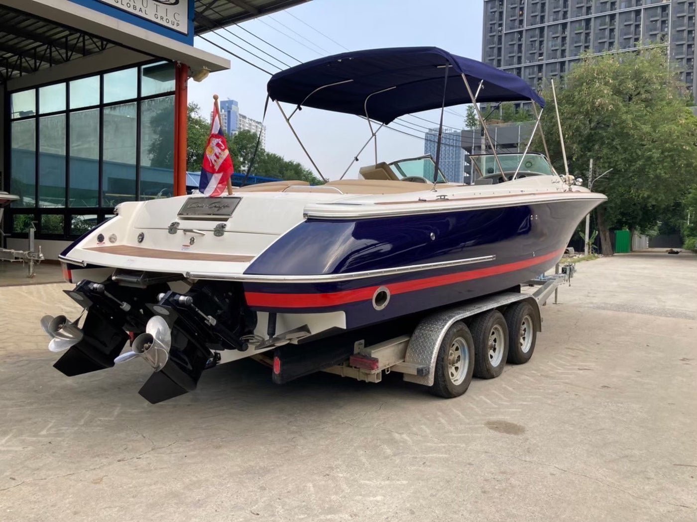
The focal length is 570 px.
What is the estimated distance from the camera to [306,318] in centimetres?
356

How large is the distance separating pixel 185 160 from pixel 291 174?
49.4m

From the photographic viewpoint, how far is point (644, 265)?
67.6 ft

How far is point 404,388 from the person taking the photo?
4.77 metres

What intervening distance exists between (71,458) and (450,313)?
2.83 meters

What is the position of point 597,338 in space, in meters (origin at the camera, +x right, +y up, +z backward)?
(3.10, -0.97, -7.11)

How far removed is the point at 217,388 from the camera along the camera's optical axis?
4684 millimetres

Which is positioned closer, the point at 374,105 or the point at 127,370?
the point at 127,370

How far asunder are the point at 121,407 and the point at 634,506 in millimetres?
3381

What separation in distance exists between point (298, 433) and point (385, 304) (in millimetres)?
1016

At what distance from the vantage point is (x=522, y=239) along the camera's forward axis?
5.46 meters

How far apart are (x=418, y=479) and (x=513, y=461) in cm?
66

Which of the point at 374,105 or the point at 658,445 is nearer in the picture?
the point at 658,445

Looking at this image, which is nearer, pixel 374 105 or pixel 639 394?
pixel 639 394

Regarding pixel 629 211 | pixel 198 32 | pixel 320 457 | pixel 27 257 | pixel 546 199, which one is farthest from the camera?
pixel 629 211

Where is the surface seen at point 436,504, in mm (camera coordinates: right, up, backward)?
(436, -1202, -2816)

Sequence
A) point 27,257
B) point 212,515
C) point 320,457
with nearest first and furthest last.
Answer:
point 212,515, point 320,457, point 27,257

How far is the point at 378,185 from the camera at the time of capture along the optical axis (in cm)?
470

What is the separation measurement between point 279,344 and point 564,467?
183cm

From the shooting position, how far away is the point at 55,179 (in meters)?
13.6

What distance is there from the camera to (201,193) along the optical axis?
14.7 ft

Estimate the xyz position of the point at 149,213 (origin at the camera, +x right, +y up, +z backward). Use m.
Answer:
(-1.63, 0.39, -4.68)

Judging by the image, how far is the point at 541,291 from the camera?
21.7 feet
